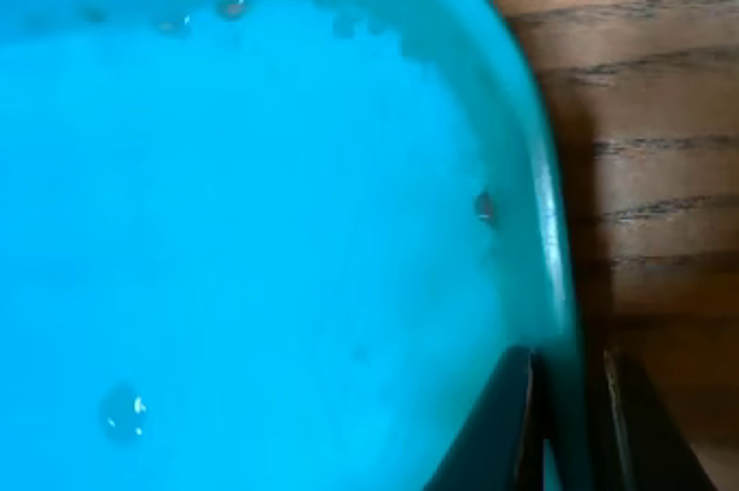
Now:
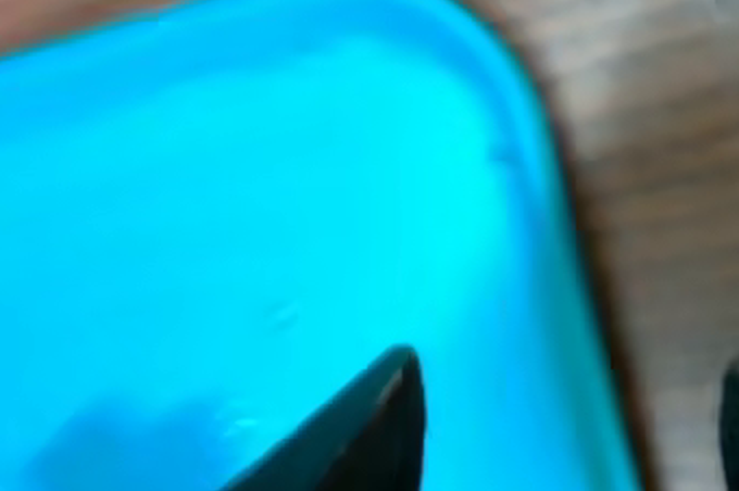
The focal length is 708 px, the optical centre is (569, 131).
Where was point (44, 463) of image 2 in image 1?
out of view
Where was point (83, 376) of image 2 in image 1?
out of view
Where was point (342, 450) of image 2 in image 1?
on the gripper
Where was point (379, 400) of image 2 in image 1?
on the gripper
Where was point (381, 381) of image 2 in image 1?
on the gripper
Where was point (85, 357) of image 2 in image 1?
out of view
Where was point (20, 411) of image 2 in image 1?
out of view
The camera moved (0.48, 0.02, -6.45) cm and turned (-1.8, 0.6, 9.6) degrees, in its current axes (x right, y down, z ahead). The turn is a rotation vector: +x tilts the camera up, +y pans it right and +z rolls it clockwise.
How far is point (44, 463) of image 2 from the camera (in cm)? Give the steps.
In image 1: out of view, so can't triangulate
Depth ≈ 20.4 cm
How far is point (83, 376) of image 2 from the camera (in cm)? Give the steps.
In image 1: out of view, so can't triangulate
Depth ≈ 20.0 cm
